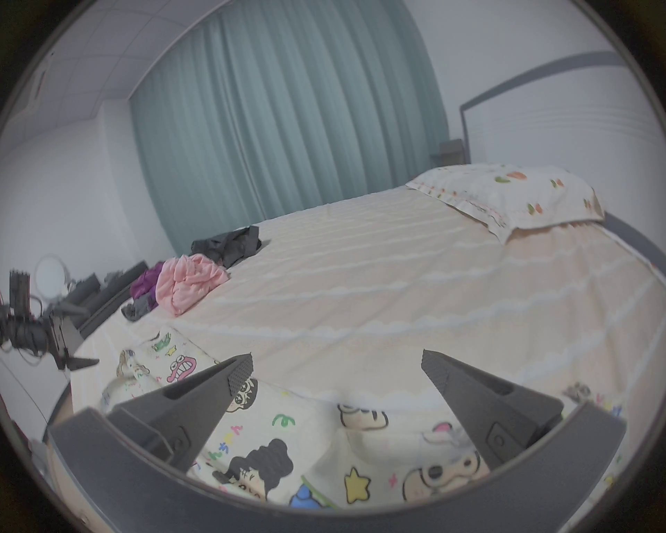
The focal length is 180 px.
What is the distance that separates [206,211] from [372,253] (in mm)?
1981

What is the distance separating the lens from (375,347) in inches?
6.40

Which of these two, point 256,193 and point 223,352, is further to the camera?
point 256,193

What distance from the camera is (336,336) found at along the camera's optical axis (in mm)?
190

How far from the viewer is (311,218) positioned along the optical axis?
833mm

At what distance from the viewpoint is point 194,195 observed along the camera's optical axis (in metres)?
1.542

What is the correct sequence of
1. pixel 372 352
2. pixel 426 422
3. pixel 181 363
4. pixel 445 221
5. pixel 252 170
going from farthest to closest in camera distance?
1. pixel 252 170
2. pixel 445 221
3. pixel 181 363
4. pixel 372 352
5. pixel 426 422

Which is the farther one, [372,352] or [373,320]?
[373,320]

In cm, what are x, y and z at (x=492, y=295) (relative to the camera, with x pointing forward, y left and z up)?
(16.3, -18.4, -3.2)

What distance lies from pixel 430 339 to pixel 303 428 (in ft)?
0.440

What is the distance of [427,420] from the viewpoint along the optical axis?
0.092 metres

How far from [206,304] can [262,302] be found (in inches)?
6.73

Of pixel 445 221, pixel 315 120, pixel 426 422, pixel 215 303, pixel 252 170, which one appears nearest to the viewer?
pixel 426 422

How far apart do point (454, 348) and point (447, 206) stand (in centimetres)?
47.1

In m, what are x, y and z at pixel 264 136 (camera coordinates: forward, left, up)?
(1.223, 0.568, 1.077)

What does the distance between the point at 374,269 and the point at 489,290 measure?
16.8 cm

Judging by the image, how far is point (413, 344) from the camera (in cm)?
15.2

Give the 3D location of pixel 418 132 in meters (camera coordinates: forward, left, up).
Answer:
(1.089, -0.649, 1.026)

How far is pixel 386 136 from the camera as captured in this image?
113.8 centimetres

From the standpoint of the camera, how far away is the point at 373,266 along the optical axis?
29.7 centimetres

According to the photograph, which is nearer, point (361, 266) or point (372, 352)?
point (372, 352)

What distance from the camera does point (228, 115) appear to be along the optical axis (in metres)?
1.139

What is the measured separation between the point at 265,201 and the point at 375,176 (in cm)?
96.9
